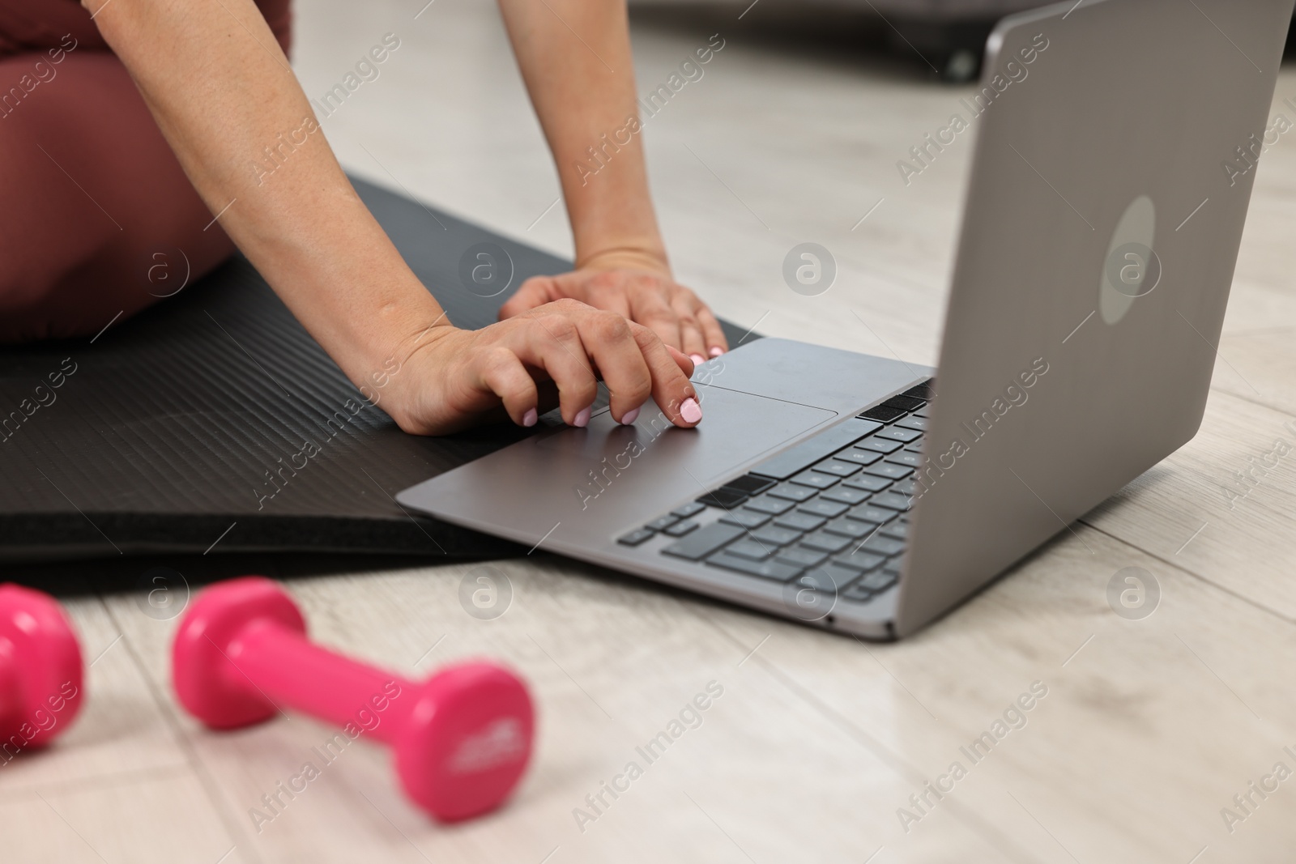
Edge to edge, the dumbbell handle located at (317,679) spans 2.6 cm.
As for the pink dumbbell located at (327,686) and the laptop keyboard, the farther away is the laptop keyboard.
The laptop keyboard located at (816,507) lies at a distance from the dumbbell handle located at (317,679) of about 27.5 cm.
